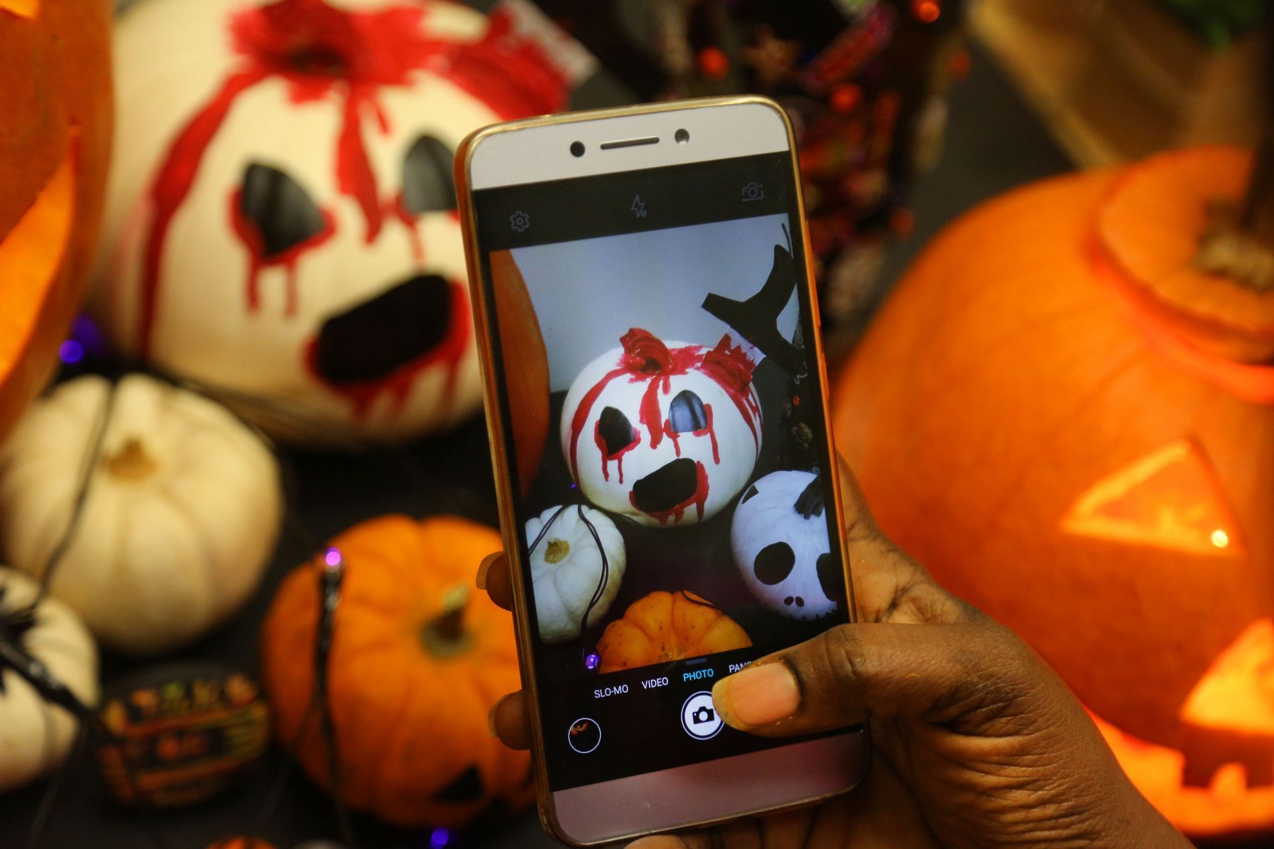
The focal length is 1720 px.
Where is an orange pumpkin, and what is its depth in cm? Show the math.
Location: (401, 674)
Opposite edges: (371, 521), (432, 824)
Size in pixels = sqrt((432 - 371)**2 + (824 - 521)**2) = 309 px
Real size ~ 8.2 cm
Distance = focal length * real size / size in pixels = 1720 * 8.2 / 309 = 45.6 cm
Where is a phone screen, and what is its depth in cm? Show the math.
Location: (657, 448)
Opposite edges: (657, 168), (663, 769)
Size in pixels = sqrt((663 - 657)**2 + (769 - 168)**2) = 601 px
Real size ~ 13.0 cm
Distance = focal length * real size / size in pixels = 1720 * 13.0 / 601 = 37.2 cm
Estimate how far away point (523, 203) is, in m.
0.364
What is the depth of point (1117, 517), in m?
0.440
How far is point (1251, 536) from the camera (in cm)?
43.9
